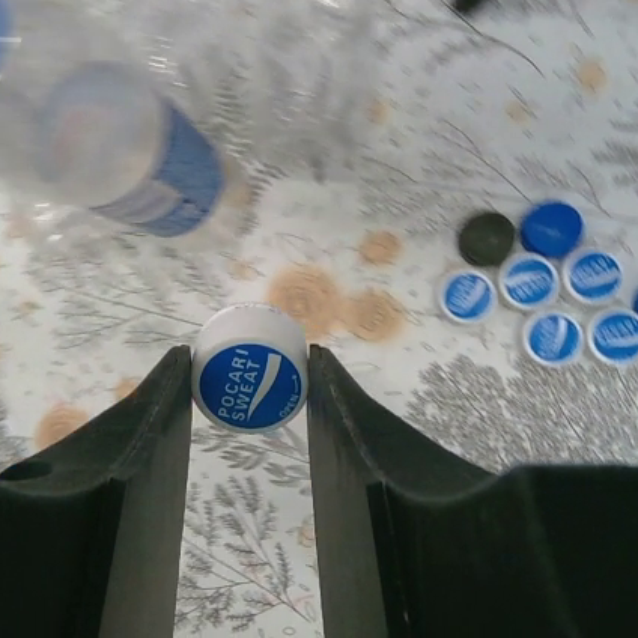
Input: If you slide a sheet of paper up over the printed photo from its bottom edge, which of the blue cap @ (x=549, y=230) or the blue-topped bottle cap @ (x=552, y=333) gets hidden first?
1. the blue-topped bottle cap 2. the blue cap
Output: 1.
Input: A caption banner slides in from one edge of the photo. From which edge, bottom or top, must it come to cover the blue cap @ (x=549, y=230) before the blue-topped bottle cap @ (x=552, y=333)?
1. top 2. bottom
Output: 1.
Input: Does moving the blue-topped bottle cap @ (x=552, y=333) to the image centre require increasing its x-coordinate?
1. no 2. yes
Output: 1.
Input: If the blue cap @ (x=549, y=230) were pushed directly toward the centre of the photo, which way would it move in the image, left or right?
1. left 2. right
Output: 1.
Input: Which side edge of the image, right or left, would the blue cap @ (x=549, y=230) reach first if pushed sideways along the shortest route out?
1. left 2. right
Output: 2.
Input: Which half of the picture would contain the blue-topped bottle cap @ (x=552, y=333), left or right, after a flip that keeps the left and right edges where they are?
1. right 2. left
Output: 1.
